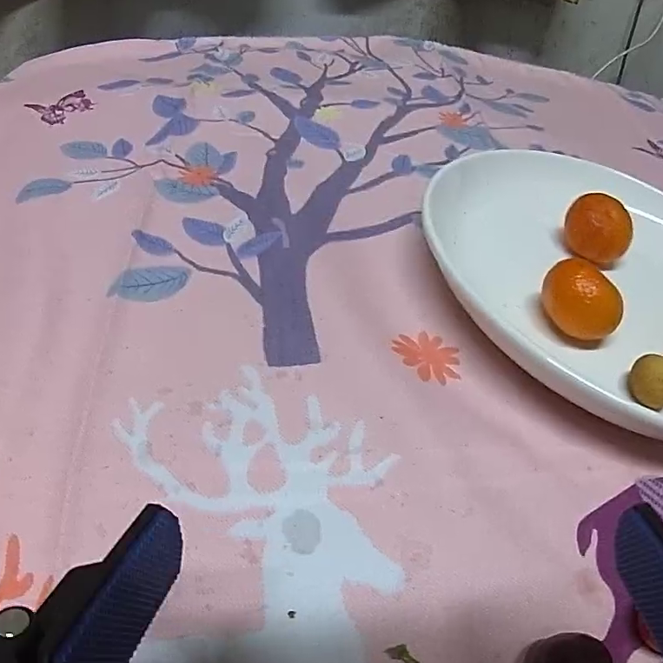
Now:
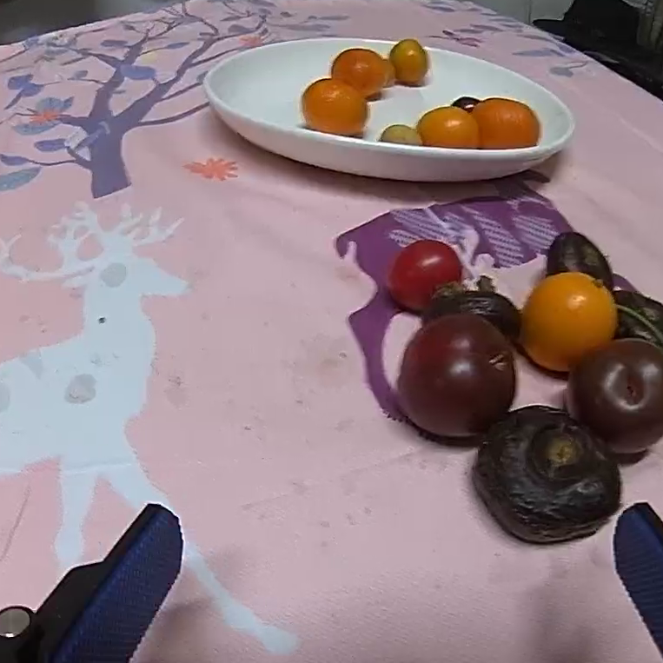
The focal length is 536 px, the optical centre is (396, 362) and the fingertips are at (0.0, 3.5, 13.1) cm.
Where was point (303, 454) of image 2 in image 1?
out of view
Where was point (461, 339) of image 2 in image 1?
out of view
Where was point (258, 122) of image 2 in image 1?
[495, 318]
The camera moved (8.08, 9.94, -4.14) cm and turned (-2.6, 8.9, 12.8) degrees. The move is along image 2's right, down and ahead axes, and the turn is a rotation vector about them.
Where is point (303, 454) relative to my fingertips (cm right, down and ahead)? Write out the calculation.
Same point in image 1: out of view, so can't triangulate
Depth by eye ≈ 16.8 cm
Right of the camera = (x − centre x) × depth ÷ focal length = (303 − 396) × 16.8 ÷ 536 = -2.9 cm
Down from the camera = (y − centre y) × depth ÷ focal length = (454 − 362) × 16.8 ÷ 536 = 2.9 cm
From the fingertips = (right, down, depth) − fingertips = (-2.9, 2.9, 16.8) − (0.0, 3.5, 13.1) = (-2.9, -0.6, 3.7) cm
Is that point where the fingertips would close? no
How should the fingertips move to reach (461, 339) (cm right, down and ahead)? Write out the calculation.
Same point in image 1: out of view, so can't triangulate
Depth by eye ≈ 16.3 cm
Right of the camera = (x − centre x) × depth ÷ focal length = (461 − 396) × 16.3 ÷ 536 = 2.0 cm
Down from the camera = (y − centre y) × depth ÷ focal length = (339 − 362) × 16.3 ÷ 536 = -0.7 cm
From the fingertips = (right, down, depth) − fingertips = (2.0, -0.7, 16.3) − (0.0, 3.5, 13.1) = (2.0, -4.2, 3.2) cm
Is that point where the fingertips would close? no
